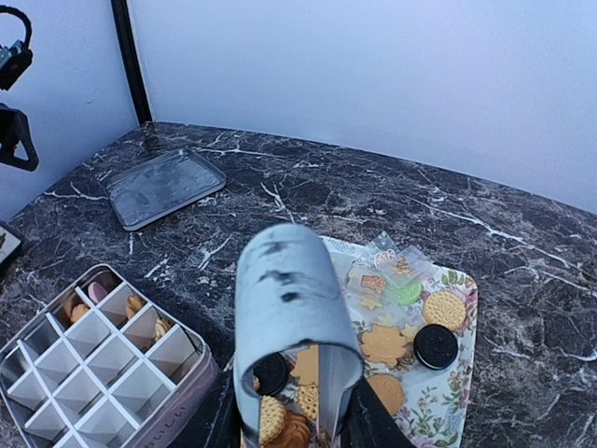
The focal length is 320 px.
Q: Compute the depth of the flower-patterned tray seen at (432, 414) in camera coordinates. Tell me briefly.
A: Somewhere near 22.4 centimeters.
Q: how much left or right till im lined up with the flower-patterned tray
Tell me briefly.
A: About 12.3 centimeters to the right.
